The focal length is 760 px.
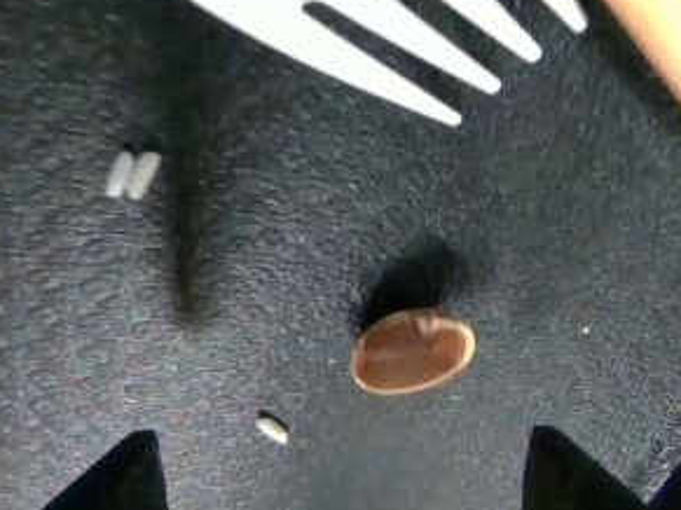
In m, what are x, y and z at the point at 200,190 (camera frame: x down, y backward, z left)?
(-0.007, -0.087, 0.016)

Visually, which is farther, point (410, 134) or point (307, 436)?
point (307, 436)

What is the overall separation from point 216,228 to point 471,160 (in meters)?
0.031

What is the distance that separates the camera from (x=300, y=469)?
0.124m

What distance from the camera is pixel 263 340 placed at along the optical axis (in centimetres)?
10.4

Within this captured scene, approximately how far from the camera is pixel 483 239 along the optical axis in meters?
0.091

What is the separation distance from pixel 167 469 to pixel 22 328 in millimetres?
36

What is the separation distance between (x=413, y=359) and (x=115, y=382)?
42 millimetres

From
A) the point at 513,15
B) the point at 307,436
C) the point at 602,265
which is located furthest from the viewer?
the point at 307,436

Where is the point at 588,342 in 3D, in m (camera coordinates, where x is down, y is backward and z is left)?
(0.012, -0.104, -0.034)

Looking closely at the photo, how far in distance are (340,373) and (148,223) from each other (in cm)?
3.5

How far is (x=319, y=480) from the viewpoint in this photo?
126mm

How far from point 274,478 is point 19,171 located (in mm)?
66

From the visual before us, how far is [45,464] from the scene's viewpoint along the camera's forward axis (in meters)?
0.124

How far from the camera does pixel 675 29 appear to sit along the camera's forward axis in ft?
0.218

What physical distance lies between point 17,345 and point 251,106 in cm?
5.1

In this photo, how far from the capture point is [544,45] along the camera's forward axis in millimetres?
74

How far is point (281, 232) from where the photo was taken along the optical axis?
9.1 cm

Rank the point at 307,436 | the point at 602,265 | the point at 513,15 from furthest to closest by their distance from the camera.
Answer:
the point at 307,436, the point at 602,265, the point at 513,15

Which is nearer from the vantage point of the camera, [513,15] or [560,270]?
[513,15]

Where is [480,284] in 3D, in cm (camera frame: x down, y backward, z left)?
(0.4, -9.6, -1.8)

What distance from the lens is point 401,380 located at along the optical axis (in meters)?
0.107
